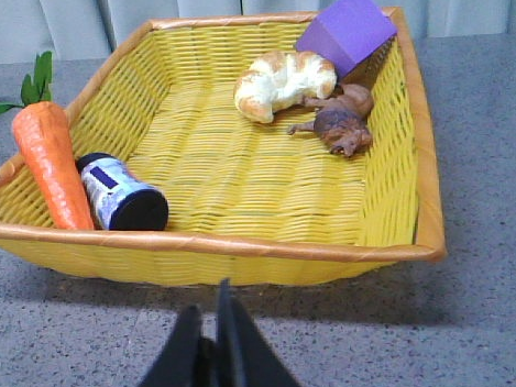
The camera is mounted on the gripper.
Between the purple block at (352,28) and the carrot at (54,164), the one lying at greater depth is the purple block.
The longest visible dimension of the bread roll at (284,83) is 9 cm.
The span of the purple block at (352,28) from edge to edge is 7 cm.
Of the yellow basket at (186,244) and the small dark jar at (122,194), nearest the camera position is the yellow basket.
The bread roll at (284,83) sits 51 cm from the camera.
